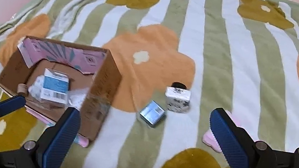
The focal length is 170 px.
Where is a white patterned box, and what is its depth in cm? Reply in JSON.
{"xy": [178, 99], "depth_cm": 29.7}
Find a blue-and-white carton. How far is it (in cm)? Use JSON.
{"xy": [54, 88], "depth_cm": 36.1}
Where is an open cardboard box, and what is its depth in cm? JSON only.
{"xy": [102, 85], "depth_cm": 31.5}
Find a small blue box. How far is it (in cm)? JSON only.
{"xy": [152, 113], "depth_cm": 31.0}
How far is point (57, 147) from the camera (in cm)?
7.4
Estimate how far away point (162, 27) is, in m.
0.510
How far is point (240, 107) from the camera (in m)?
0.308
